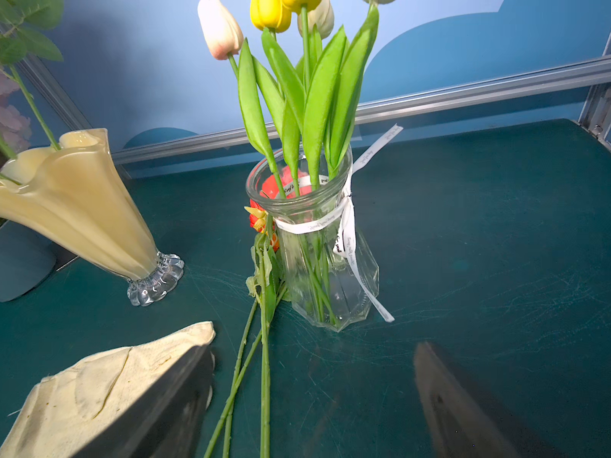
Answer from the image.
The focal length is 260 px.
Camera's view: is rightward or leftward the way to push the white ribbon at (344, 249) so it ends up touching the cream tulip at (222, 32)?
leftward
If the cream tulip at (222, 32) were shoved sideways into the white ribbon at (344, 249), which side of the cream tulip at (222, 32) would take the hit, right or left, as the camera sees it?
right
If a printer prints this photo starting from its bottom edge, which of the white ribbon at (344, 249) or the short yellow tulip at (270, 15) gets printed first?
the white ribbon
